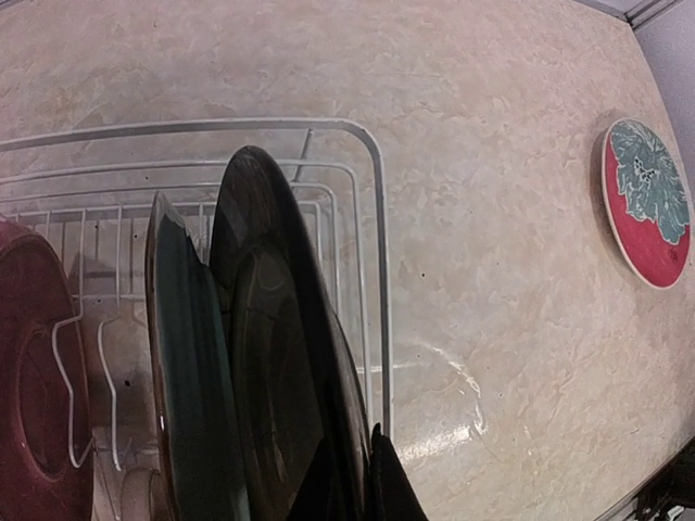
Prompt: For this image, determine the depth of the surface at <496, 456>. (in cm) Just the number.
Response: 30

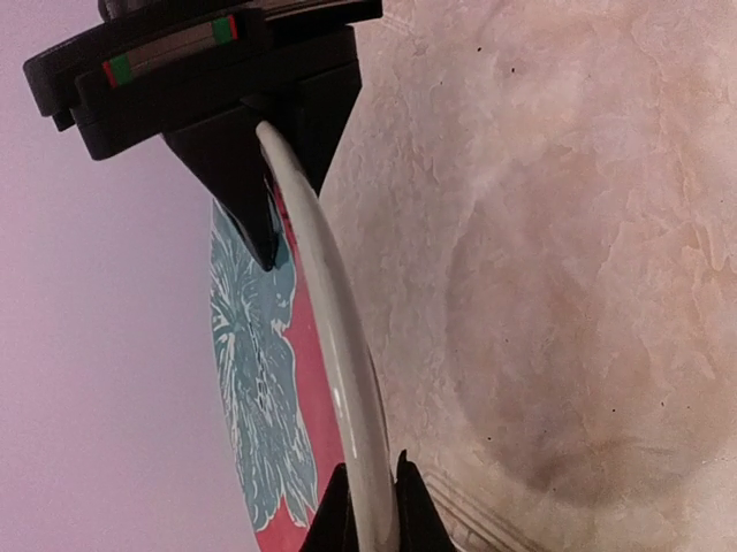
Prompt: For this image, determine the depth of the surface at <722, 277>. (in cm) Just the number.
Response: 15

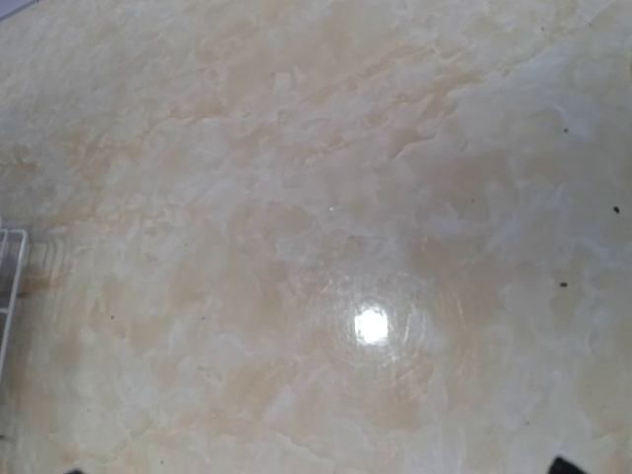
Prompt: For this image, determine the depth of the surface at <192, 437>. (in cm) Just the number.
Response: 28

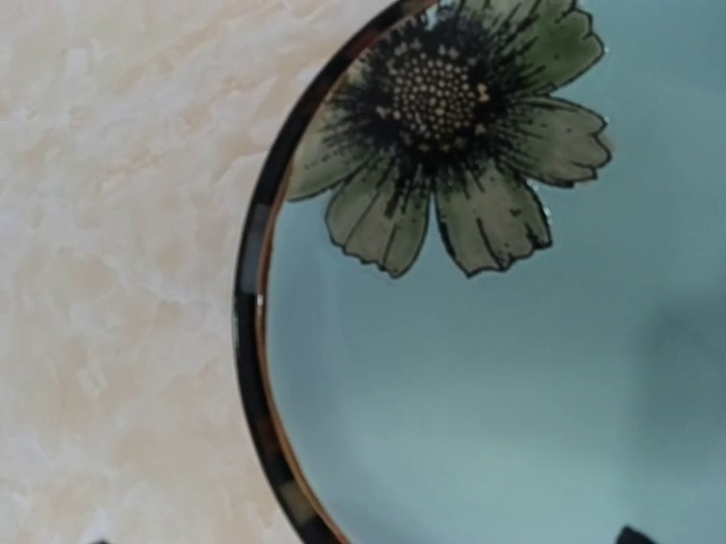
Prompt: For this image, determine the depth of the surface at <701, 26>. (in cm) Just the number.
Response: 15

